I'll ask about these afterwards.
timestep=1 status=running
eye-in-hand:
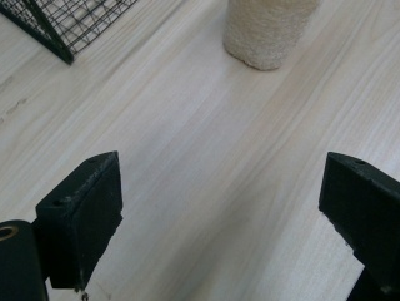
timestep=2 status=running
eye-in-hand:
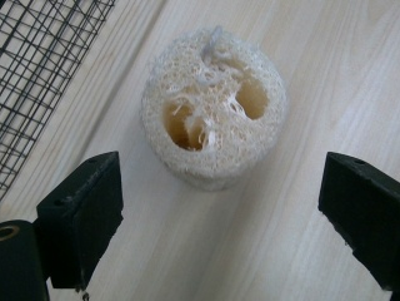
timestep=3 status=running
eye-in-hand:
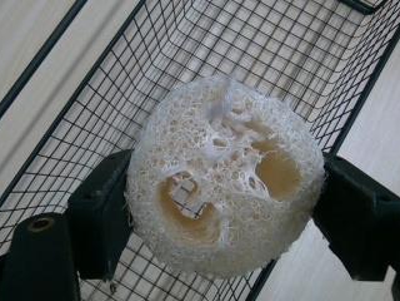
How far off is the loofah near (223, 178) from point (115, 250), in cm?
3.6 cm

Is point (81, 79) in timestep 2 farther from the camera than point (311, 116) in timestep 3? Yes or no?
no

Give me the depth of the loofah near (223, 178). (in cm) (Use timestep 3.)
6.9 cm

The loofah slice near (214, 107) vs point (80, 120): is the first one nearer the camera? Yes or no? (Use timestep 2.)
yes

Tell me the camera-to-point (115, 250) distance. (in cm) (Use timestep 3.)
7.4 cm

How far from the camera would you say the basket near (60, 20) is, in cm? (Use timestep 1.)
24.1 cm

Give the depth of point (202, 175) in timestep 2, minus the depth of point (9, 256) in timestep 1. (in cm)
5.9 cm

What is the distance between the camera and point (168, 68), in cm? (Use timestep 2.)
11.3 cm

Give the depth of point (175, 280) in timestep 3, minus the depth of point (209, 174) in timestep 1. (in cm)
3.3 cm

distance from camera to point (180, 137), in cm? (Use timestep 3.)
6.8 cm

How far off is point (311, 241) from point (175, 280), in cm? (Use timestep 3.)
11.6 cm

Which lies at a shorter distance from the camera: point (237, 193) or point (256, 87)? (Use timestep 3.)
point (237, 193)

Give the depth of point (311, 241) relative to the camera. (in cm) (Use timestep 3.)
22.4 cm

